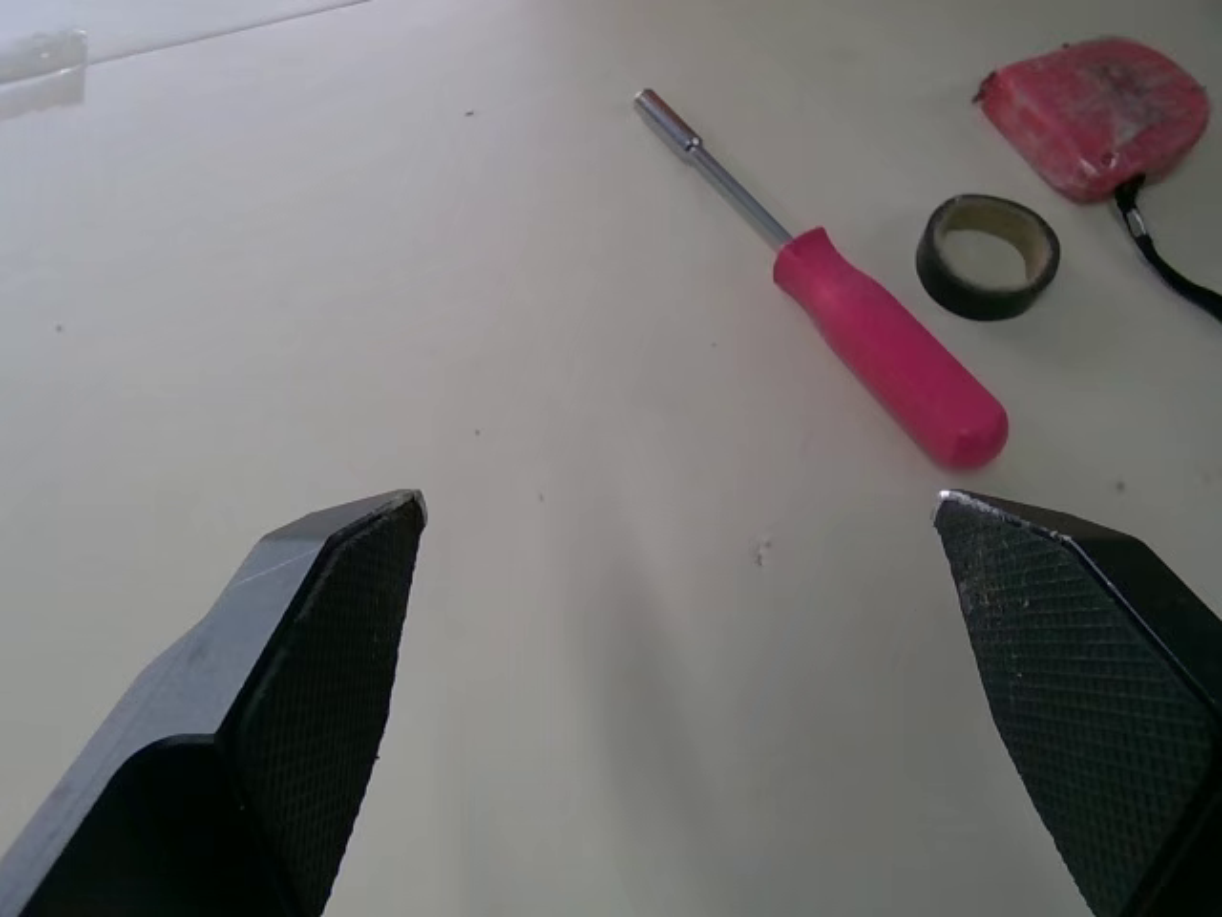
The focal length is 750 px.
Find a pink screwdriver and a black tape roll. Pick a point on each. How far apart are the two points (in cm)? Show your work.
Pink screwdriver: pixel (948, 411), depth ≈ 19.3 cm
Black tape roll: pixel (1016, 224), depth ≈ 24.0 cm
Difference in the image plane ≈ 7.7 cm
Depth difference = 24.0 − 19.3 = 4.7 cm
Total distance = √(difference in the image plane² + depth difference²) = √(7.7² + 4.7²) = 9.0 cm
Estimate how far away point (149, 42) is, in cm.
30.4
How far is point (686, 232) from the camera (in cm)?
24.4
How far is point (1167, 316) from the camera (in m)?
0.230
